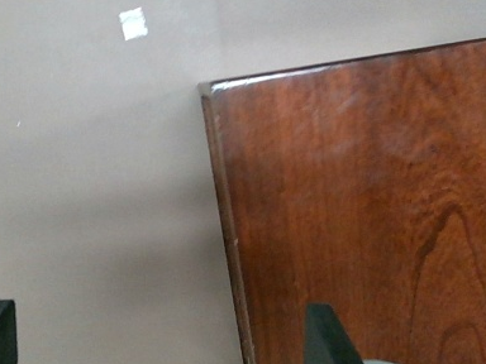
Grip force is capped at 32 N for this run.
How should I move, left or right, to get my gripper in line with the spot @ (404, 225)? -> Right
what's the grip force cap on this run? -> The grip force cap is 32 N.
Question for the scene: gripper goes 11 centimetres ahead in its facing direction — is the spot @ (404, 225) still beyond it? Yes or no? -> Yes
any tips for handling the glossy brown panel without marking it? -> Use light, even contact and don't drag the gripper tips across its shiny face.
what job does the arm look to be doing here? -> Unclear, maybe approaching a wooden surface
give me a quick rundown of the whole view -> A glossy reddish-brown wood-grain panel fills the right side against a plain grey surface. There's a small white patch near the top left, and dark gripper tips poke in at the bottom. A bit of something pale is just visible at the bottom edge by the right-hand tip.
